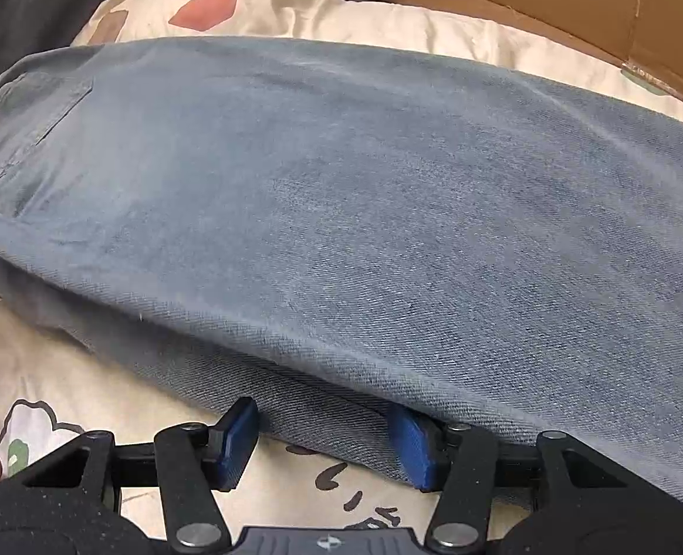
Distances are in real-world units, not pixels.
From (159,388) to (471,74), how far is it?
251 millimetres

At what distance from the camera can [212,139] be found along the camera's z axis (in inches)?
10.08

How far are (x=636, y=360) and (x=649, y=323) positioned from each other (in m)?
0.017

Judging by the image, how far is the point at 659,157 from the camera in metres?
0.191

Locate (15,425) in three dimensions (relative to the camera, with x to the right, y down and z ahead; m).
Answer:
(-0.177, 0.078, 0.175)

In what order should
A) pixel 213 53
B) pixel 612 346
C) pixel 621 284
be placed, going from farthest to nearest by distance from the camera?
pixel 213 53
pixel 621 284
pixel 612 346

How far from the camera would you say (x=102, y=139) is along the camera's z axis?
0.287m

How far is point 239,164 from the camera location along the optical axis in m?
0.239

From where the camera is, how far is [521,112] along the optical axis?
22.2 cm

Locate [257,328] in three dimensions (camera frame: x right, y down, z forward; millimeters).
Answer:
(-27, 16, 137)

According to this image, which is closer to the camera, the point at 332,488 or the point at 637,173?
the point at 332,488

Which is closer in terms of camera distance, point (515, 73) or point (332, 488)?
point (332, 488)

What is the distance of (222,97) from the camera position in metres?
0.277

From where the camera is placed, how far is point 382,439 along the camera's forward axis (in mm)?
131

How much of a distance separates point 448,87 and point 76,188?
25.7 cm

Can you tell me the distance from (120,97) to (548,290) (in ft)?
1.155

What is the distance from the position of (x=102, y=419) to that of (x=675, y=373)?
242 millimetres

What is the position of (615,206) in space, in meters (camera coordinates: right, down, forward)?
(0.134, -0.037, 0.180)

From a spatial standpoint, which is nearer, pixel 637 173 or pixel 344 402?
pixel 344 402

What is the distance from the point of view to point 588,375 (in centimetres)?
12.9

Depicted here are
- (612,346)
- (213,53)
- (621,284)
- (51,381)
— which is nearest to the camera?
(612,346)

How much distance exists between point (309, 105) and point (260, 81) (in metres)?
0.052

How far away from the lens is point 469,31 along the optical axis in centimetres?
30.5
